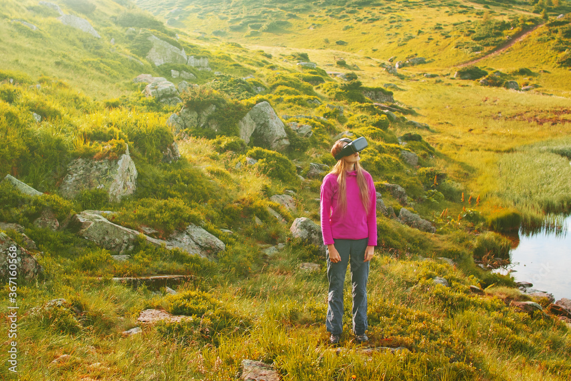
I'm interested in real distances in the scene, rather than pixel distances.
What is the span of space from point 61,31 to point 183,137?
57.5 feet

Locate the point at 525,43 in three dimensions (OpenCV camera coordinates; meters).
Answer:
(49.59, -30.38, 62.22)

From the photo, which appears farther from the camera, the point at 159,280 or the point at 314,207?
the point at 314,207

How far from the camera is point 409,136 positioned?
76.2 feet

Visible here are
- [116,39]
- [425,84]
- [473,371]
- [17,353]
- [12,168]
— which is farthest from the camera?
[425,84]

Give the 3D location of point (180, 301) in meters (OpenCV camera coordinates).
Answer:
(-1.74, 1.85, 5.00)

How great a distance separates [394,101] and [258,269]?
33.4m

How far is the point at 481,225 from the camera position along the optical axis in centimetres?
1368

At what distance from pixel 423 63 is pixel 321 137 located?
56.4 m

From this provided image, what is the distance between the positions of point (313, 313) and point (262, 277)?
1840mm

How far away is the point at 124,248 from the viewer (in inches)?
243

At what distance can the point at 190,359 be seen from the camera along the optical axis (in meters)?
3.80

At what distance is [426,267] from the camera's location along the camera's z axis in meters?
8.92

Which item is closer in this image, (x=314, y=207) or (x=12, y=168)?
(x=12, y=168)

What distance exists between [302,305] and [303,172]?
9.63m

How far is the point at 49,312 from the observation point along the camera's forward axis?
4000 mm

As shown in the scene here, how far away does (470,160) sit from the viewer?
21188 mm

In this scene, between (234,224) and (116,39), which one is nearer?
(234,224)

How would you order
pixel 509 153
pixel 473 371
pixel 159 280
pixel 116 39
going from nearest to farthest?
pixel 473 371
pixel 159 280
pixel 509 153
pixel 116 39

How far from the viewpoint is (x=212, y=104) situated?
52.0 ft

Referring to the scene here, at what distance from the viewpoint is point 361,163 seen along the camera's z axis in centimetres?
1761

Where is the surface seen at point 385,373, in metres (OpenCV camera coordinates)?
(1.23, 2.24, 3.68)

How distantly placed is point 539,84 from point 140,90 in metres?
55.7
